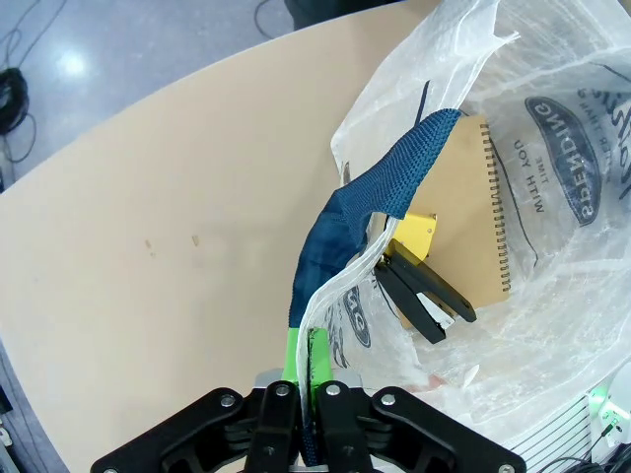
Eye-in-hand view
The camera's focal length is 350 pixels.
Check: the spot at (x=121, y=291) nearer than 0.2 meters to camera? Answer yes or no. No.
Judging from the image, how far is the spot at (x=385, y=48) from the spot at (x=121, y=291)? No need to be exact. 0.44 meters.
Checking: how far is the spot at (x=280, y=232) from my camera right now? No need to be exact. 0.39 meters.
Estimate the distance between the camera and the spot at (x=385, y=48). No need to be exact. 0.38 meters.
